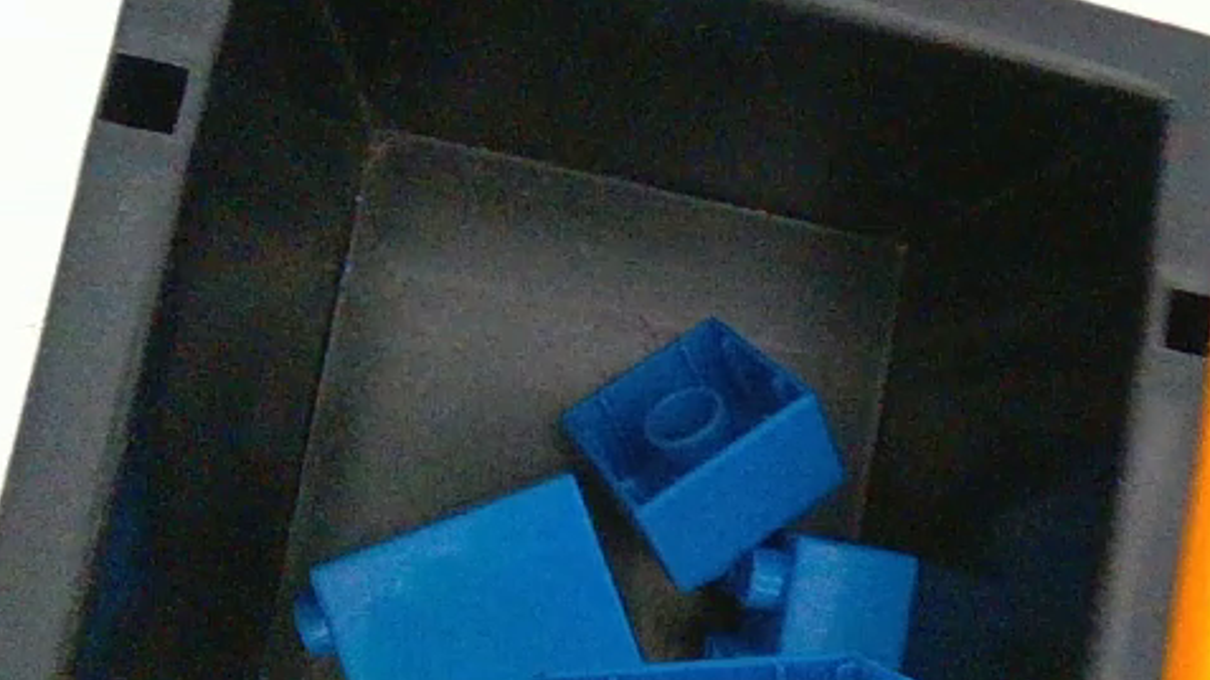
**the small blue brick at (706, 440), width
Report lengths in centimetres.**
3.2 centimetres

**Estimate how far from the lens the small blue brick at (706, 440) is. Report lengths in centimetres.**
14.8 centimetres

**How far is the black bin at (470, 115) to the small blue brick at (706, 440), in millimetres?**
64 millimetres

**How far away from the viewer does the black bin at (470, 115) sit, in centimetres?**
15.8 centimetres

